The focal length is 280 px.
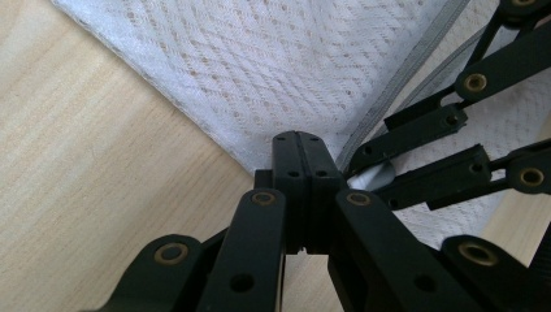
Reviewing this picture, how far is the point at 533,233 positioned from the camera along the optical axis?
0.488 feet

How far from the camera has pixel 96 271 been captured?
9.2 cm

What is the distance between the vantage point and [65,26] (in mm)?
94

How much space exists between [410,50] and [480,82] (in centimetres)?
5.9

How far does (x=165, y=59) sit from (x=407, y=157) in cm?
10.7

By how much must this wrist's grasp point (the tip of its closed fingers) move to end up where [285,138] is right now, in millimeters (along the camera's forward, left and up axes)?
(-26, 7, 7)

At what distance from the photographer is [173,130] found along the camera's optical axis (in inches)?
4.01

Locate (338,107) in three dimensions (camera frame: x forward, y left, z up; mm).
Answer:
(118, -26, 21)

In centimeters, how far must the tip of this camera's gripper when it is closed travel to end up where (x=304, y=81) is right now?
3.3

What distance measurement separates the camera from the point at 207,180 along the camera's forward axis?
104mm

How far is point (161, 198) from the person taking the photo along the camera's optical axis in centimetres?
9.9

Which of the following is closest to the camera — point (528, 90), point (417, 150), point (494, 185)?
point (494, 185)

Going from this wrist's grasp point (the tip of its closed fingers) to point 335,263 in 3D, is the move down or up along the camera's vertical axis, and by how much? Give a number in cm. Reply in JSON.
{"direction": "down", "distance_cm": 2.3}

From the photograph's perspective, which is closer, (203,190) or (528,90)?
(203,190)

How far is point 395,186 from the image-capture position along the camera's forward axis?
9.6 centimetres

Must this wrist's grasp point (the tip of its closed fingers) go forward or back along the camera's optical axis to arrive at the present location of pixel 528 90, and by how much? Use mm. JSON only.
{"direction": "forward", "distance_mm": 40}

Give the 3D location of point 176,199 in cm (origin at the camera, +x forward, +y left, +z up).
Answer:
(10.1, 3.6, -1.5)

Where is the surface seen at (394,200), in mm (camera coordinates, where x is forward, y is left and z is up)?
(99, -42, -16)

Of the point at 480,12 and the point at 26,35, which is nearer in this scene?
the point at 26,35

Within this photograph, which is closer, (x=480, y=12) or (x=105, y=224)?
(x=105, y=224)

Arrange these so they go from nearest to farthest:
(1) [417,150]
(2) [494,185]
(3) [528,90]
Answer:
(2) [494,185]
(1) [417,150]
(3) [528,90]

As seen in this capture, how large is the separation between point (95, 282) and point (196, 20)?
0.10 metres

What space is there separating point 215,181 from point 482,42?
9.7cm

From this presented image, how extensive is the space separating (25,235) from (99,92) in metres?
0.05

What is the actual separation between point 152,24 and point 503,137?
172 millimetres

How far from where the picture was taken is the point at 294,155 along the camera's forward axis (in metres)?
0.07

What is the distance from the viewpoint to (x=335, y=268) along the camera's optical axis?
2.56 inches
